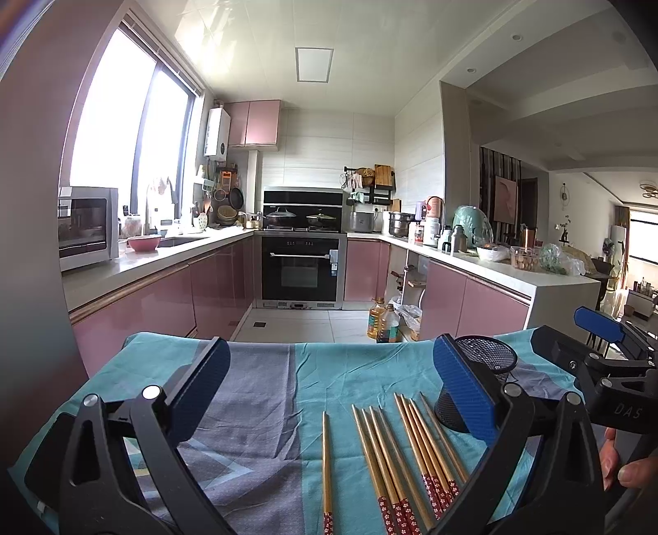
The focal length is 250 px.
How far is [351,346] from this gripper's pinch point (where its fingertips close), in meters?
0.298

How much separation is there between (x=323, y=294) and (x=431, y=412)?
7.326 ft

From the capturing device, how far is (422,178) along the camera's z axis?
6.882ft

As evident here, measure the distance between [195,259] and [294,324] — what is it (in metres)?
1.263

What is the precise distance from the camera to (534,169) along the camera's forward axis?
10.222 ft

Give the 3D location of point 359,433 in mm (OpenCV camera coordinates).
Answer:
(31, 183, 233)

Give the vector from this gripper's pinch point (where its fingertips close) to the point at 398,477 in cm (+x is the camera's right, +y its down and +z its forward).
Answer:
(6.3, 16.2, 3.9)

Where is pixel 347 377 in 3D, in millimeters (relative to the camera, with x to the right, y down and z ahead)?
(23, 158, 340)

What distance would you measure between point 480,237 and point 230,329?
1.836 meters

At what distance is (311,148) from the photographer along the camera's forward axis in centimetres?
269.6

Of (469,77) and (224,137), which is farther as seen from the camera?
(224,137)

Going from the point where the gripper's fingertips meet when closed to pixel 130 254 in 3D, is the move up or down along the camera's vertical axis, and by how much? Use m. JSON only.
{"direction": "up", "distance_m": 0.081}

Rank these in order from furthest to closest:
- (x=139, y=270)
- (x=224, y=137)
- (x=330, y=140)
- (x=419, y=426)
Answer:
1. (x=330, y=140)
2. (x=224, y=137)
3. (x=139, y=270)
4. (x=419, y=426)

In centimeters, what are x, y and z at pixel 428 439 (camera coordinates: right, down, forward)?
(10.7, 19.0, 21.6)

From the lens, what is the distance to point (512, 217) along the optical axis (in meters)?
3.103

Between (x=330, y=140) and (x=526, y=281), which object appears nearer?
(x=526, y=281)

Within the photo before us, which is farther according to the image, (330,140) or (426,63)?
(330,140)

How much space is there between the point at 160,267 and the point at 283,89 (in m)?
2.230

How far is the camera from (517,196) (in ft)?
10.089

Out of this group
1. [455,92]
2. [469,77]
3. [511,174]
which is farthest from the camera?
[511,174]

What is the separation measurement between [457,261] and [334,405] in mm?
992

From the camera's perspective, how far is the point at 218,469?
0.162 metres

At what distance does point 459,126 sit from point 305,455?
2216 mm

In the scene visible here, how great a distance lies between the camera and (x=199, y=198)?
2065 mm

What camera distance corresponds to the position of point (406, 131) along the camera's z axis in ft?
7.765

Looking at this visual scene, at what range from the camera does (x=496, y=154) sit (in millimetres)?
2955

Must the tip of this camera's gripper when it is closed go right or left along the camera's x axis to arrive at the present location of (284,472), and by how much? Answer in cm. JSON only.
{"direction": "left", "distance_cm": 4.3}
